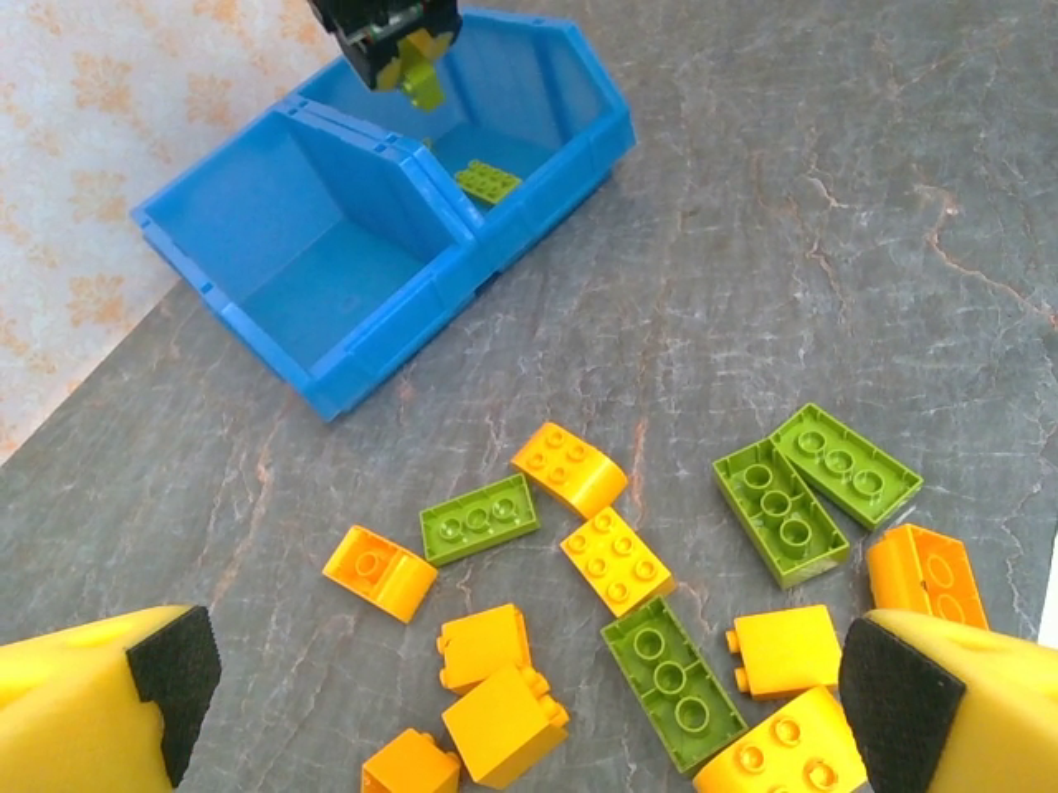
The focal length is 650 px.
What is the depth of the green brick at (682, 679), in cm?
27.0
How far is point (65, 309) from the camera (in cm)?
57.8
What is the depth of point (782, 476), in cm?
30.9
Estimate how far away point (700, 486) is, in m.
0.338
